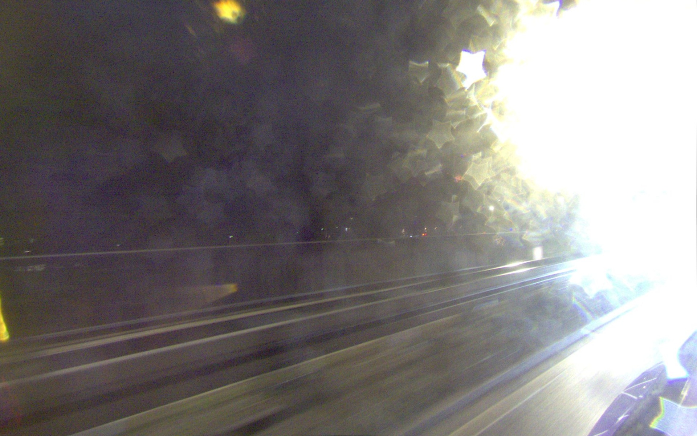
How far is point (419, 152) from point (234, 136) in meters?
61.1

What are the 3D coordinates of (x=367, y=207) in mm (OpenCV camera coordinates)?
(910, -237, 13932)

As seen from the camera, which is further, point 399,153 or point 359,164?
point 359,164

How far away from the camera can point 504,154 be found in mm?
10286

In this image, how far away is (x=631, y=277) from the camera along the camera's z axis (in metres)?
7.41

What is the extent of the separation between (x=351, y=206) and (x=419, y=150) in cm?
384

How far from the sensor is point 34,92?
5444 mm

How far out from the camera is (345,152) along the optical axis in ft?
48.2

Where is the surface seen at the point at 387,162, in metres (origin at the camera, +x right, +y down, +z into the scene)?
(1.83, -2.06, 15.19)

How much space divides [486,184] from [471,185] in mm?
739

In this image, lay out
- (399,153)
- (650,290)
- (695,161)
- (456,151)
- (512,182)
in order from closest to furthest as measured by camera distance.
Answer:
(650,290) → (456,151) → (512,182) → (399,153) → (695,161)

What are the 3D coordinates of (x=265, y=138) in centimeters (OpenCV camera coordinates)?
(-1652, -1510, 7550)

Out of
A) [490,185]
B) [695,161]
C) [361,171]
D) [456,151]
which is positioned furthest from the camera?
[695,161]

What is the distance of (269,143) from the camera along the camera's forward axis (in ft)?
248

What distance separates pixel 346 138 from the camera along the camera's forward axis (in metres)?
15.4

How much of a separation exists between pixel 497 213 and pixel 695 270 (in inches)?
206

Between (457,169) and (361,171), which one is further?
(361,171)

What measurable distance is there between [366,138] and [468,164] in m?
5.91

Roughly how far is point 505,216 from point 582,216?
3924 centimetres

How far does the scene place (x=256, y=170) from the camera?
4185 cm

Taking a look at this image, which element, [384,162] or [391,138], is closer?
[384,162]

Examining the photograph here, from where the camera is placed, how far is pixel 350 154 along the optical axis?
48.1 ft

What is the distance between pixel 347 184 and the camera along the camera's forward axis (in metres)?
14.5
